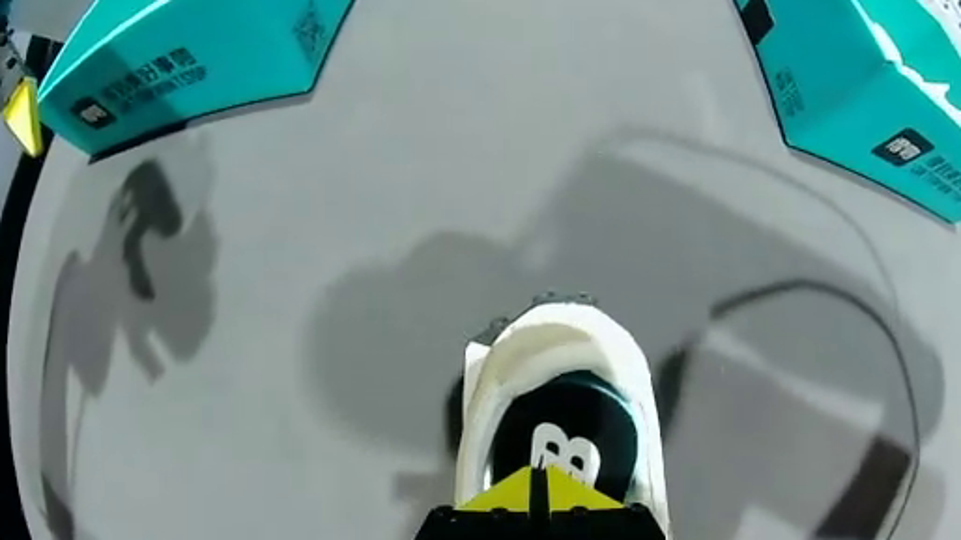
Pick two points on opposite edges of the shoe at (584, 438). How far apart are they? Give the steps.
Real span ≈ 7.6 cm
Edge pixels: (462, 430), (660, 443)
Span in the image = sqrt((660 - 462)^2 + (443 - 430)^2) = 198 px
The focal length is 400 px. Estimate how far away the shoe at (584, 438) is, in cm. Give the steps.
Distance = focal length * real span / span in the image = 400 * 7.6 / 198 = 15.4 cm
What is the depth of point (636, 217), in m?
0.250
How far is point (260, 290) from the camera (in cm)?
21.8
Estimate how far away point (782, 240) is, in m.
0.262
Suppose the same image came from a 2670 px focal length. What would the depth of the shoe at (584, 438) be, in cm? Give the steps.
Distance = focal length * real span / span in the image = 2670 * 7.6 / 198 = 102.5 cm
